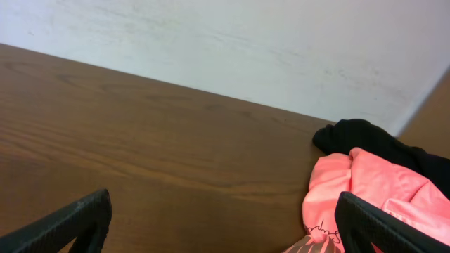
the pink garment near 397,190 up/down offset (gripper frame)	Down 129 millimetres
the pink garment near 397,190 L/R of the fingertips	Right
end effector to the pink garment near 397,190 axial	164 millimetres
